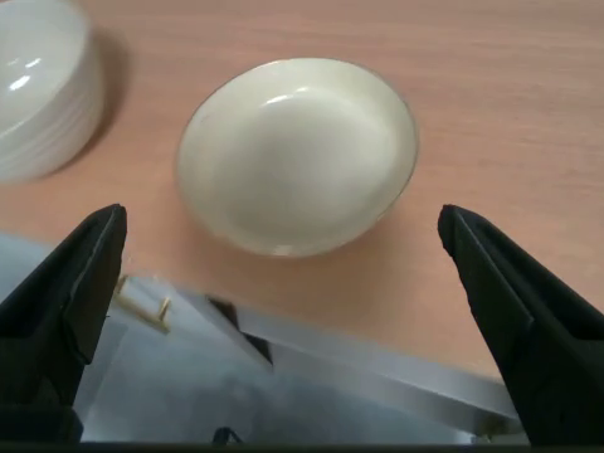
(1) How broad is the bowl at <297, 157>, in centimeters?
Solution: 14.8 centimeters
